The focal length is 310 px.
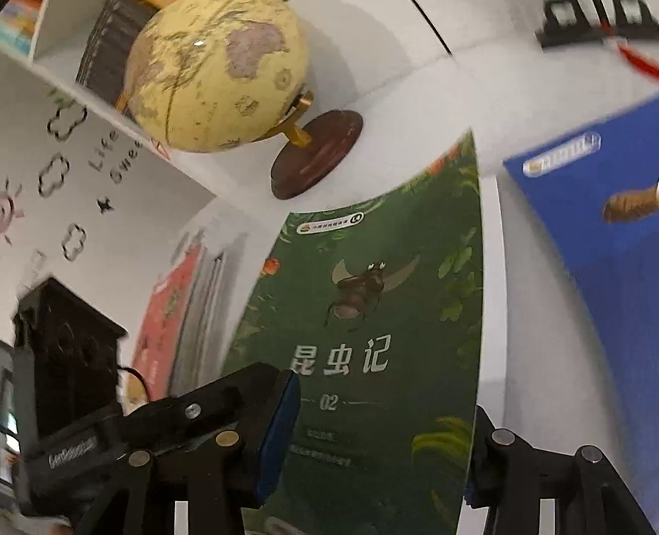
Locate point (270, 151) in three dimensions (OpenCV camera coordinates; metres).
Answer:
(-0.102, -0.196, 0.494)

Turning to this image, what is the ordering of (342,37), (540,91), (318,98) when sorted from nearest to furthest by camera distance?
(540,91)
(342,37)
(318,98)

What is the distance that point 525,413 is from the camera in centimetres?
9.8

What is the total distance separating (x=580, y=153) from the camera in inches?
4.93

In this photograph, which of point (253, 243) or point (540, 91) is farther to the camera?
point (253, 243)

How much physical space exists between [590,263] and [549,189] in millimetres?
50

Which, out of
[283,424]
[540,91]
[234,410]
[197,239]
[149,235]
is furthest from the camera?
[149,235]

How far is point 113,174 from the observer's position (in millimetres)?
1385

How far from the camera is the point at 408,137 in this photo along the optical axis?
25.3 cm

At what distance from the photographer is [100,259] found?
1283mm

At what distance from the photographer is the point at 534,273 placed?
0.410ft

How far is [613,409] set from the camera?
7.1 centimetres

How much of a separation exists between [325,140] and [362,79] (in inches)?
4.95

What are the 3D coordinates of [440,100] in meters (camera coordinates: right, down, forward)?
(0.100, -0.162, 0.252)

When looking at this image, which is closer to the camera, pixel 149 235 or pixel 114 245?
pixel 114 245

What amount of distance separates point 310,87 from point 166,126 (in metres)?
0.223

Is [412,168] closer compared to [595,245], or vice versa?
[595,245]

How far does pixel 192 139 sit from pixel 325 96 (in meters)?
0.217

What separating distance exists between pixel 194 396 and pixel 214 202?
0.560 meters

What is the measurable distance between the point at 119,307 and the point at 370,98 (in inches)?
60.50

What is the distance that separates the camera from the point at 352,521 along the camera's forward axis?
98mm

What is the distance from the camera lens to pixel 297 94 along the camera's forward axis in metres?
0.277

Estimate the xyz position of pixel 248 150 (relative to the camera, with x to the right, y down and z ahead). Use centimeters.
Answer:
(-14.1, -20.3, 49.7)
